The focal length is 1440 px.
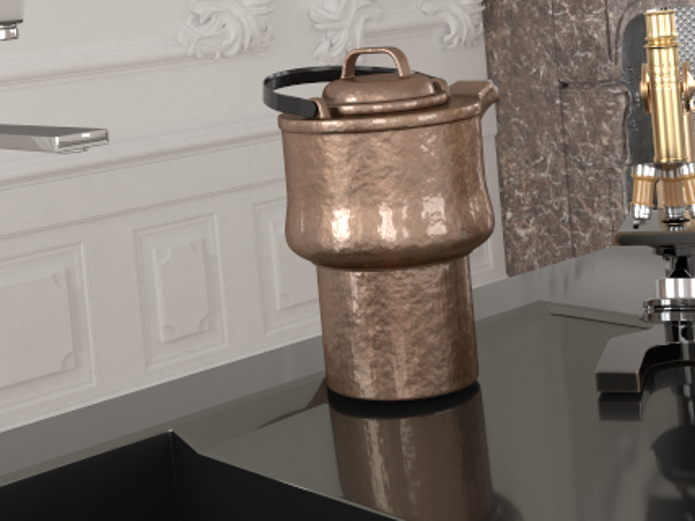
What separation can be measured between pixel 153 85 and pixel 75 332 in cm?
72

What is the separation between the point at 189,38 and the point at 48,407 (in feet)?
3.57

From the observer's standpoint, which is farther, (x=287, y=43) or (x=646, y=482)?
(x=287, y=43)

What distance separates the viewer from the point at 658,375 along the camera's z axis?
121 centimetres

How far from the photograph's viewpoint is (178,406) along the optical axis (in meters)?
1.22

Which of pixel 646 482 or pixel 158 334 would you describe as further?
pixel 158 334

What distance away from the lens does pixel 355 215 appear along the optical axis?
1.14 m

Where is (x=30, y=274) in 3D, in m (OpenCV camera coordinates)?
(-0.84, 0.04, 3.82)

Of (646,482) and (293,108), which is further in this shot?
(293,108)

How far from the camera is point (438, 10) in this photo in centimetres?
475

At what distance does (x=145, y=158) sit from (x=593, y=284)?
2622 mm

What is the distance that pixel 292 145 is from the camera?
1.17 meters

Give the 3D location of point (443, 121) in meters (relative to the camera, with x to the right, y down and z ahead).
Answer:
(0.08, -0.11, 1.13)

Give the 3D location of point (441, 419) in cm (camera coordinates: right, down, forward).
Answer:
(7, 12, 115)

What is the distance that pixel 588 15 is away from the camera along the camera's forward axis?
15.2ft

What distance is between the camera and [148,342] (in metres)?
4.10

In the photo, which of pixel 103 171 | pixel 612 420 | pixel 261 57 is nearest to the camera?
pixel 612 420

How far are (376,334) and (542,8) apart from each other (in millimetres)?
3726

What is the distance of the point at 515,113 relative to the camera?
492 centimetres

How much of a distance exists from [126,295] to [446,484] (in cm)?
308

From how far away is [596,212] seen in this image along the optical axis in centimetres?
477

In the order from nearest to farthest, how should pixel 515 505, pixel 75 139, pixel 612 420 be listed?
pixel 75 139 → pixel 515 505 → pixel 612 420

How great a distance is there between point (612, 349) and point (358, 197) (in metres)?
0.26
